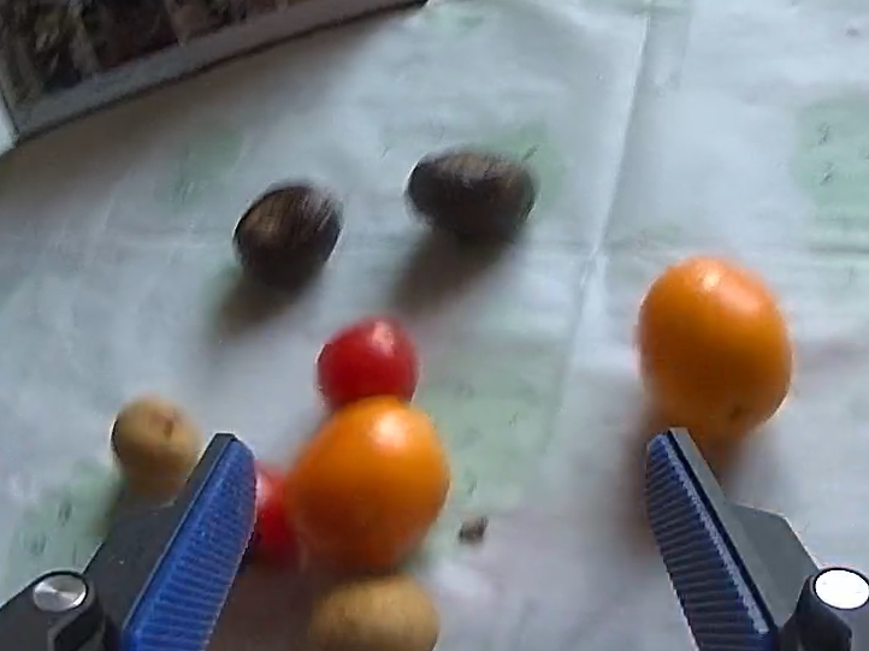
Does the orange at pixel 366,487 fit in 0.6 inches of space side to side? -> No
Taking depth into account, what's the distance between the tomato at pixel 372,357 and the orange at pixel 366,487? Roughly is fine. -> 2 inches
